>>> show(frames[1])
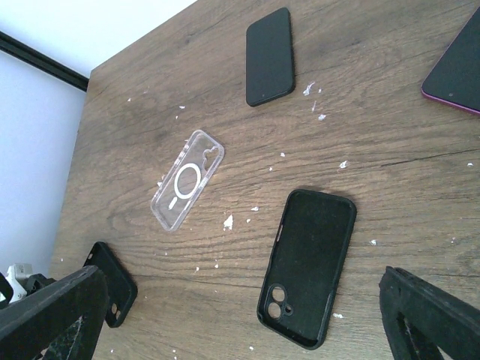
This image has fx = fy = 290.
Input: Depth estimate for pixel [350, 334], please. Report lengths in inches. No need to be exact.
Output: 11 inches or so.
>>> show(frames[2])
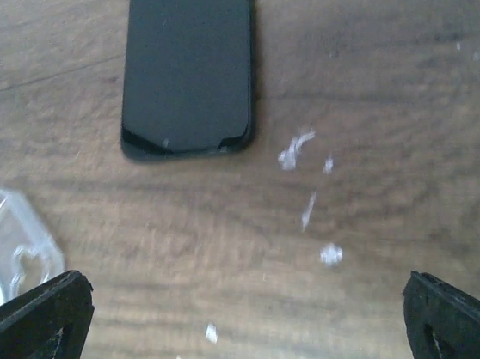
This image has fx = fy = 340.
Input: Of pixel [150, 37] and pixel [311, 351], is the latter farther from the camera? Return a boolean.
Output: False
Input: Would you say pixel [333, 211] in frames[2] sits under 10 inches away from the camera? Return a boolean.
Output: True
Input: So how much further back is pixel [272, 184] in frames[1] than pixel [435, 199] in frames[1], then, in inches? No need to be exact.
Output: Around 4 inches deeper.
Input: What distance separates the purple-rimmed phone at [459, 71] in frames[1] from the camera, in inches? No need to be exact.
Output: Roughly 10 inches from the viewpoint.
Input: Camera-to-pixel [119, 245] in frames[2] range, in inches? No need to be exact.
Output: Approximately 7 inches.
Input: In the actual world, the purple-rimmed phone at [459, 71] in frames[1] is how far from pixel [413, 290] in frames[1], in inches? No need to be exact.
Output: 11 inches or so.
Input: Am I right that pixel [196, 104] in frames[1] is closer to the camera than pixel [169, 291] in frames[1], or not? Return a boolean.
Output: False
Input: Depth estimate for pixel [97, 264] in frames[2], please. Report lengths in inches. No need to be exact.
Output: Approximately 7 inches.
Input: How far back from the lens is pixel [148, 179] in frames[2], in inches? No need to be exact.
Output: Roughly 7 inches.
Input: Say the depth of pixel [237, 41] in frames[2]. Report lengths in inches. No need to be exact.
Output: The camera is 6 inches from pixel [237, 41] in frames[2].
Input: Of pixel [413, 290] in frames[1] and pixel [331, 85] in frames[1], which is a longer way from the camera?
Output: Probably pixel [331, 85] in frames[1].
